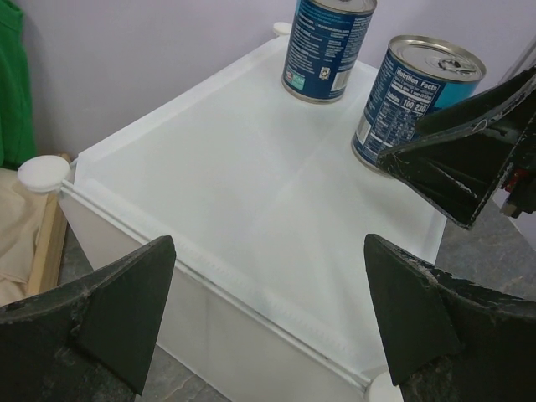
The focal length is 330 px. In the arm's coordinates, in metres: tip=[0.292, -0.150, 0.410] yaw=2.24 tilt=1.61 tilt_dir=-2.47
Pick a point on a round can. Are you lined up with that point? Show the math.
Round can: pixel (330, 28)
Going straight down, the gripper lands at: (245, 321)
Error right in the picture ~ 0.064 m
Error up in the picture ~ 0.268 m
Picture right, in the arm's axes = (cos(yaw), sin(yaw)) = (cos(2.24), sin(2.24)) = (-0.620, 0.784)
Picture up, in the arm's axes = (-sin(yaw), cos(yaw)) = (-0.784, -0.620)
Move = error right * picture right + error up * picture up = 0.064 * (-0.620, 0.784) + 0.268 * (-0.784, -0.620) = (-0.250, -0.116) m
Goal = tip + move = (0.292, -0.150) + (-0.250, -0.116) = (0.042, -0.266) m
Length of the move = sqrt((-0.250)**2 + (-0.116)**2) = 0.276 m
Lined up (within 0.02 m)? 0.276 >= 0.02, so no
